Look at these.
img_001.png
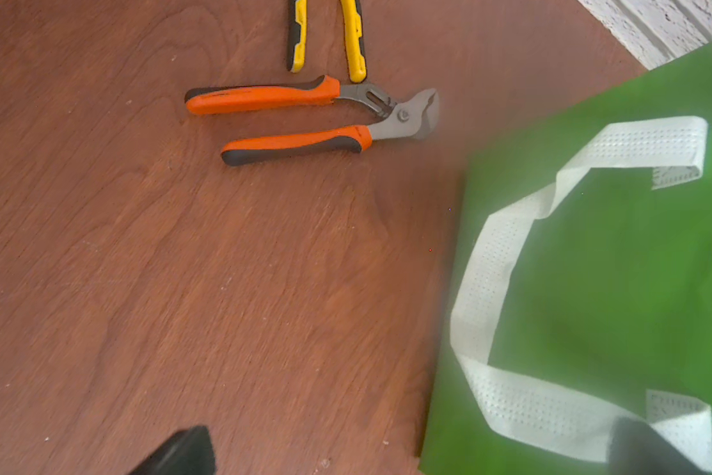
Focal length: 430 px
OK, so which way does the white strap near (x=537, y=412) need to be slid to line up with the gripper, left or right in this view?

Left

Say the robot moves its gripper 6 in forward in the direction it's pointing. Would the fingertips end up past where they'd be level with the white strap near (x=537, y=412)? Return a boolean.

True

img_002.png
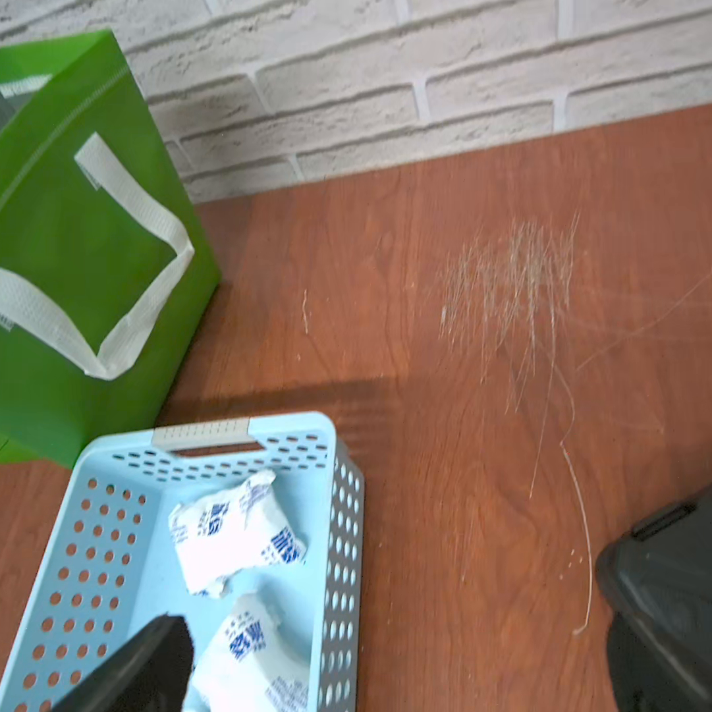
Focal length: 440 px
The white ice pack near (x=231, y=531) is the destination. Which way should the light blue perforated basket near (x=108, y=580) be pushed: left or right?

Right

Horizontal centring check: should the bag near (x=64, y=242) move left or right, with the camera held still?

Right

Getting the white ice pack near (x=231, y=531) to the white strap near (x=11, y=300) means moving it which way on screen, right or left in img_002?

Left

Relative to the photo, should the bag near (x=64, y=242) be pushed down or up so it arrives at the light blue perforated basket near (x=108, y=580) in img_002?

Down

